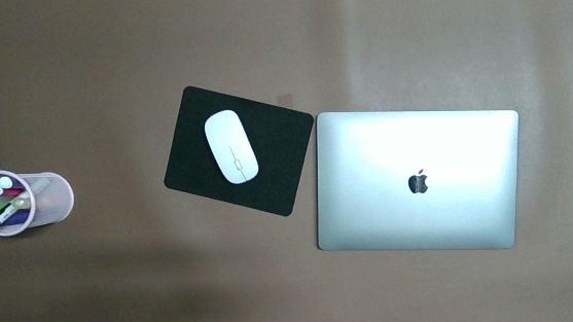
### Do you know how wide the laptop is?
approximately 0.209m

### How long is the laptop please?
approximately 0.300m

